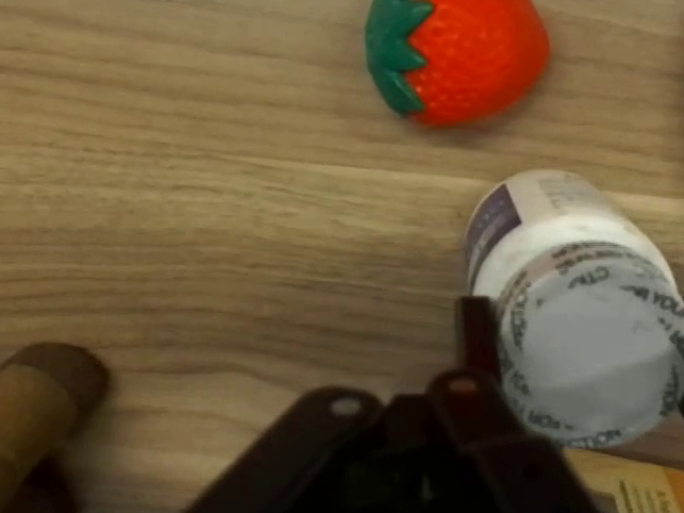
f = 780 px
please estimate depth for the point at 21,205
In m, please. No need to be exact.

Approximately 0.26m.

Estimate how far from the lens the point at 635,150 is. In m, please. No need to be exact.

Looks like 0.22m.

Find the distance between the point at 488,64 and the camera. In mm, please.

Somewhere near 186mm.

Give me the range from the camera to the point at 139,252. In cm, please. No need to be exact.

Estimated at 26cm.

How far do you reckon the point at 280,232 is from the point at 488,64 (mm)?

Around 93mm.

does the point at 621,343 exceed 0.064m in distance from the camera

Yes.

